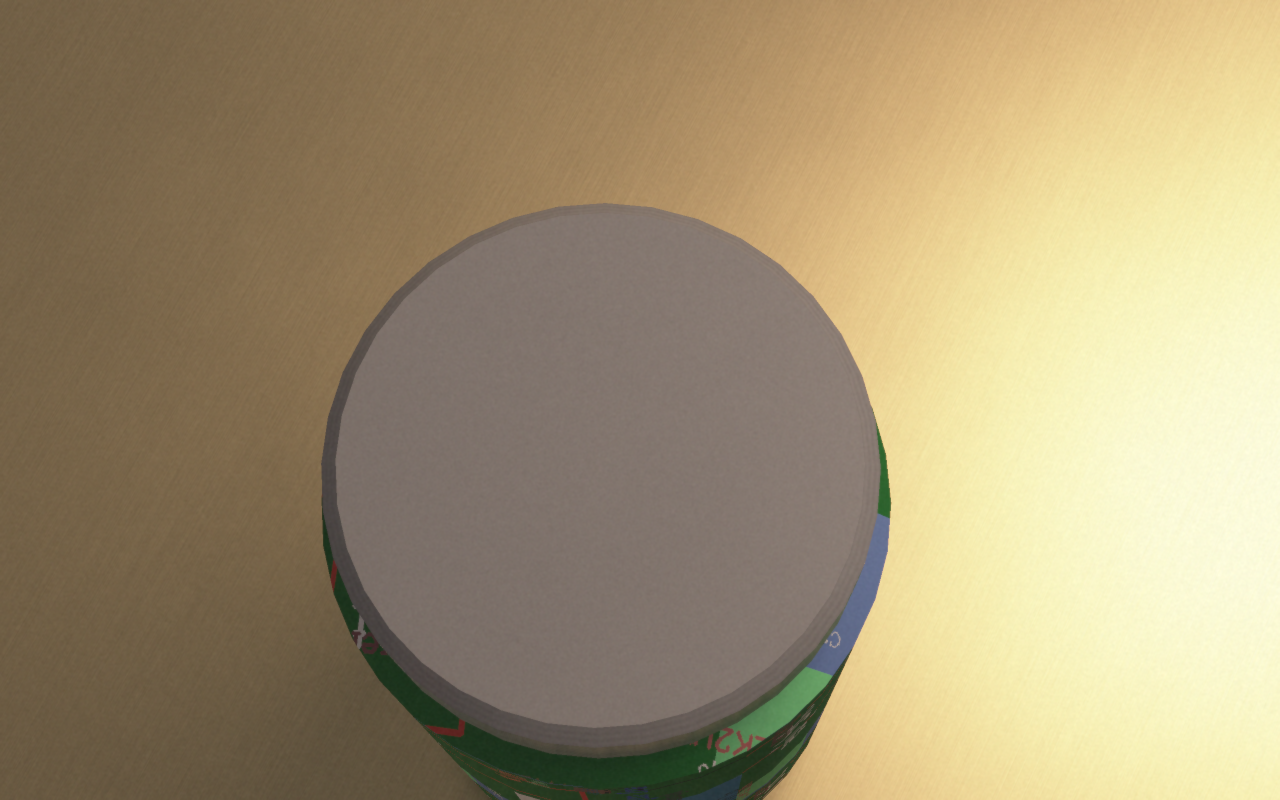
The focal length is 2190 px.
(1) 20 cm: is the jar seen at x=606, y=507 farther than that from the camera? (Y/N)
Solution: Y
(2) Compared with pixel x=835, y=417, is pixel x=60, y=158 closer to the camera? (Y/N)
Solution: N
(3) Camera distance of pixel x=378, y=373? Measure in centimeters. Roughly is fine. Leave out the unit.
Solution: 26
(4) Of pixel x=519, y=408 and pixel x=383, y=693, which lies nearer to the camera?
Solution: pixel x=519, y=408
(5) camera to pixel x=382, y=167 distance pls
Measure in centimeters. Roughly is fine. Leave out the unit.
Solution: 41
